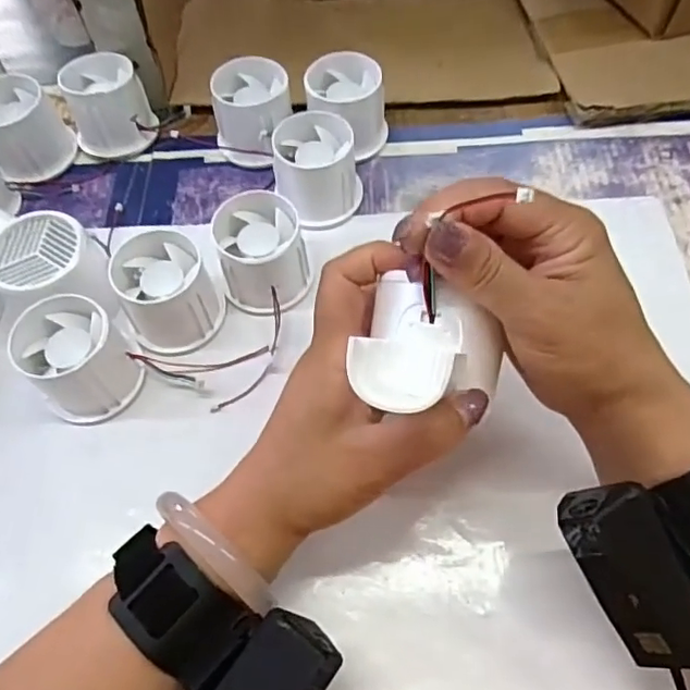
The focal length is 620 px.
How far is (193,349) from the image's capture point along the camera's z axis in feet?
1.21

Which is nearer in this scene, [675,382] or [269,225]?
[675,382]

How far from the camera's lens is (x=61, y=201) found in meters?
0.43

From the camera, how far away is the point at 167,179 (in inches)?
17.16

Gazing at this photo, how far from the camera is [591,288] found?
23.2cm

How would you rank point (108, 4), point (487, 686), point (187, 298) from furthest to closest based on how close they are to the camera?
point (108, 4), point (187, 298), point (487, 686)

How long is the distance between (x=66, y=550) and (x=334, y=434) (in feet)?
0.73

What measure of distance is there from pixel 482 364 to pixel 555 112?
274 mm

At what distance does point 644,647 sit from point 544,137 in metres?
0.33

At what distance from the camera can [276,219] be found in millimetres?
364

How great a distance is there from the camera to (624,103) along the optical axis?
42.6cm

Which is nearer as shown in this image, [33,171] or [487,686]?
[487,686]

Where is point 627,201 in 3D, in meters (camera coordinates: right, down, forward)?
(0.186, -0.094, 0.408)

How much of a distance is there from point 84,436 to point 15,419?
0.132 feet

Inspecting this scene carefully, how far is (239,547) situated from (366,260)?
13.0 cm

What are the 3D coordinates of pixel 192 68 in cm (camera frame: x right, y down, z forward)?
(-11.9, -21.5, 48.1)

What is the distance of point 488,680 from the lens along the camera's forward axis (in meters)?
0.28

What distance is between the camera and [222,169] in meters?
0.44

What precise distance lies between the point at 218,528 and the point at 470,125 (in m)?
0.34

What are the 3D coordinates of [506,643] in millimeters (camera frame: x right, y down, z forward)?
(75, 139, 287)

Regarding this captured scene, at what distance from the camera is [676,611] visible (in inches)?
8.98

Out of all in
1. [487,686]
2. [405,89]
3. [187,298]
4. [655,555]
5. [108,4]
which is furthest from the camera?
[405,89]
